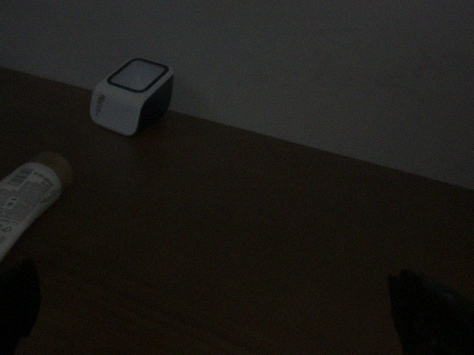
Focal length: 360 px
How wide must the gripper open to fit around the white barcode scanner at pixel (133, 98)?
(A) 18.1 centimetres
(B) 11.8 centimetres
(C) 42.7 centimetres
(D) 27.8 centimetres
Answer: (B) 11.8 centimetres
